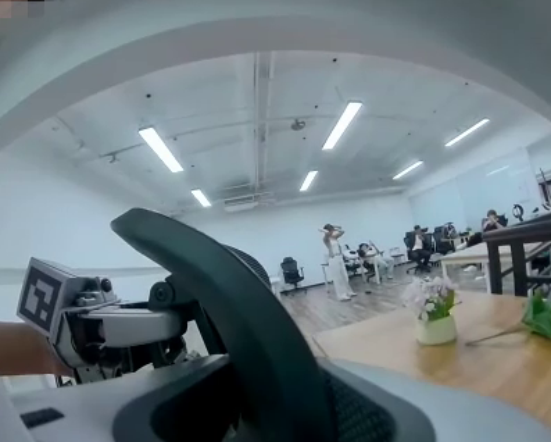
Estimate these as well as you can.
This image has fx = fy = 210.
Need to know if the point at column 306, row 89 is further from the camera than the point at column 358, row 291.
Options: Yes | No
No
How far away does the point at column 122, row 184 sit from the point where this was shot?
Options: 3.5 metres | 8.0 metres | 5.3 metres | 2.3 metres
3.5 metres
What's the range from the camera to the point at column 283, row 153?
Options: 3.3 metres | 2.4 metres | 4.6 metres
4.6 metres
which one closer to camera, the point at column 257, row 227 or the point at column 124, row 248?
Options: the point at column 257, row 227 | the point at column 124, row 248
the point at column 124, row 248
